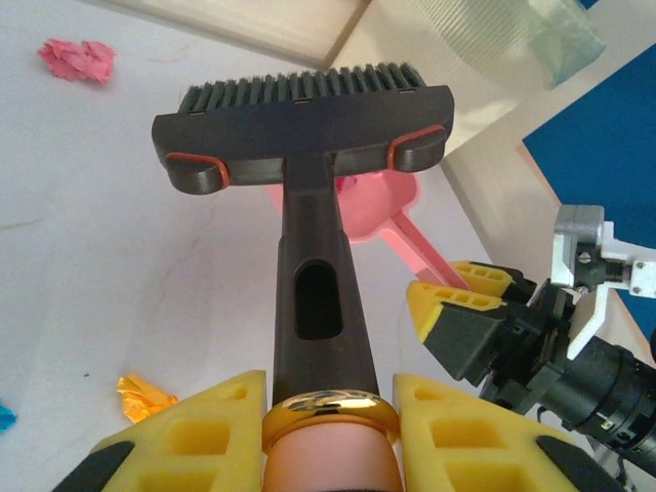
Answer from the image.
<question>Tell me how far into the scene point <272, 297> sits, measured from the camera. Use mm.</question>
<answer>397</answer>
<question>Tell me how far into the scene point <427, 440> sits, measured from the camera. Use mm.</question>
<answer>66</answer>
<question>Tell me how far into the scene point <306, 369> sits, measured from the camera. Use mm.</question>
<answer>87</answer>
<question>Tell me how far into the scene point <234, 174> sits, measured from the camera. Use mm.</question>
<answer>169</answer>
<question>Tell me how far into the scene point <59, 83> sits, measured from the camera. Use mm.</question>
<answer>375</answer>
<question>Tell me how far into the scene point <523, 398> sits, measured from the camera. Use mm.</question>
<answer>227</answer>
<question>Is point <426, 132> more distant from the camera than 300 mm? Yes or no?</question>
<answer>no</answer>
